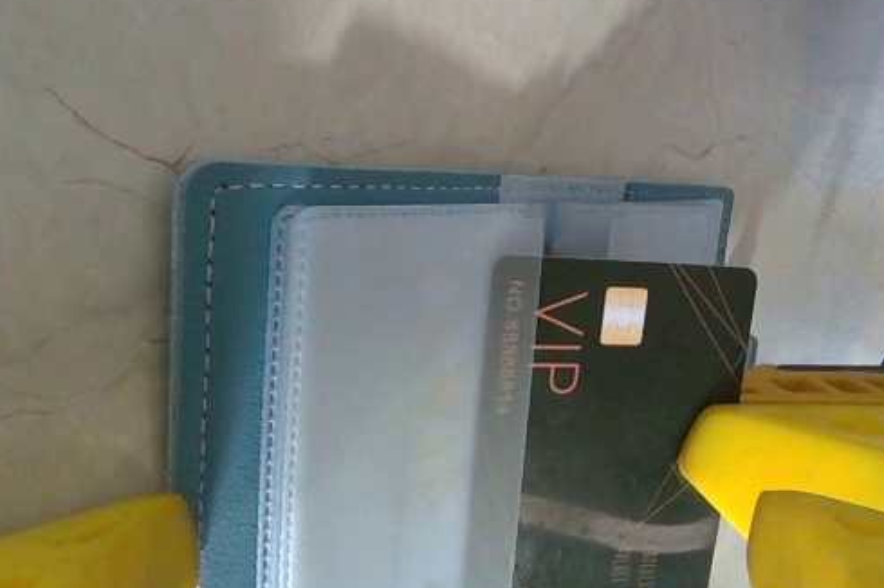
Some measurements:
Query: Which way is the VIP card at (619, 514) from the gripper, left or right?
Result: Right
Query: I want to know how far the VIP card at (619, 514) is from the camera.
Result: 6 inches
